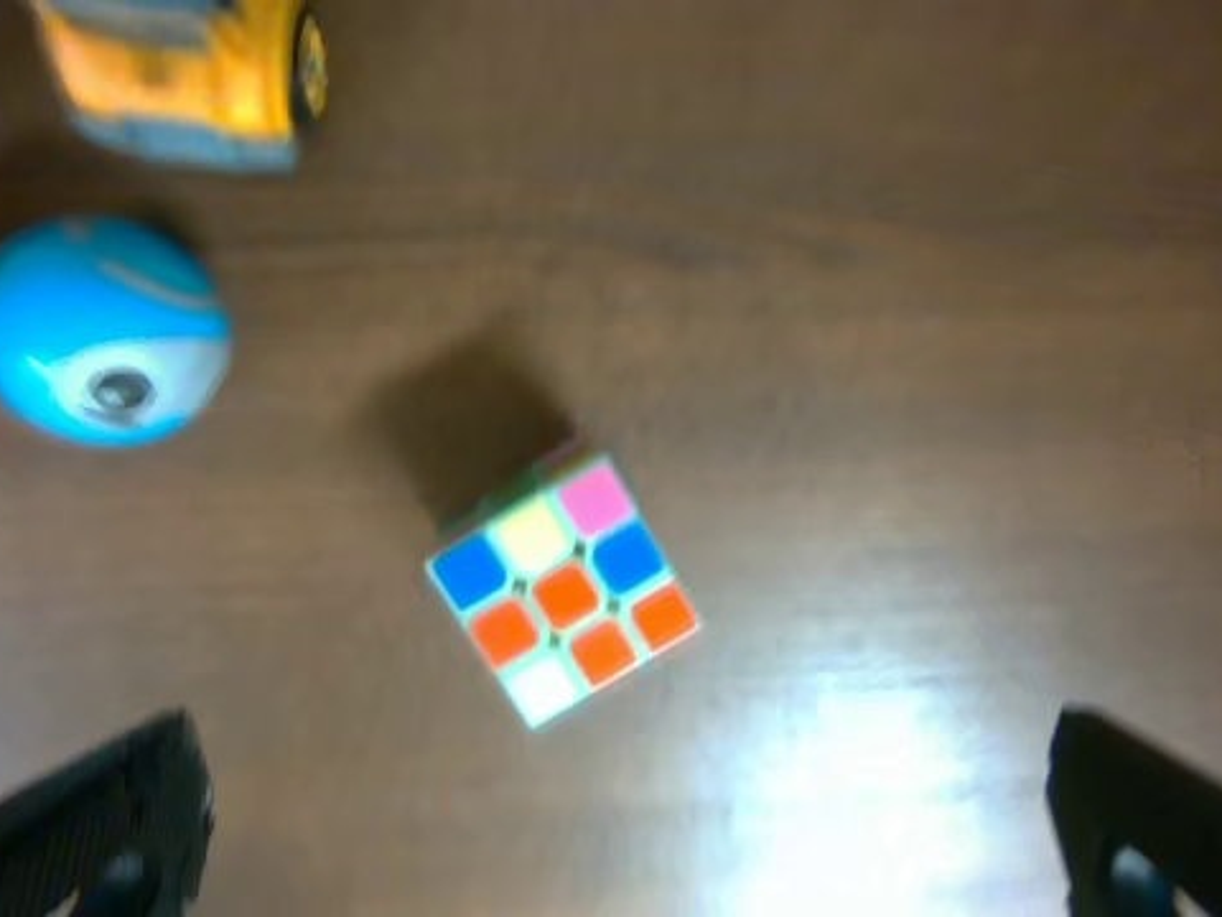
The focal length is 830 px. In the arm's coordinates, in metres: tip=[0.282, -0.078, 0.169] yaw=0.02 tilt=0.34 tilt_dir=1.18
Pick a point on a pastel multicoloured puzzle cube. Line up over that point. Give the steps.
Pastel multicoloured puzzle cube: at (553, 576)
Where the gripper would land: (544, 535)
Offset right in the picture ≈ 0.003 m
Offset up in the picture ≈ -0.011 m
Picture right, in the arm's axes = (cos(yaw), sin(yaw)) = (cos(0.02), sin(0.02)) = (1.000, 0.020)
Picture up, in the arm's axes = (-sin(yaw), cos(yaw)) = (-0.020, 1.000)
Move = offset right · picture right + offset up · picture up = 0.003 · (1.000, 0.020) + (-0.011) · (-0.020, 1.000) = (0.003, -0.011) m
Target = tip + move = (0.282, -0.078) + (0.003, -0.011) = (0.285, -0.089) m
Length of the move = √(0.003² + (-0.011)²) = 0.011 m
Lined up to begin with (within 0.02 m)? 0.011 < 0.02, so yes
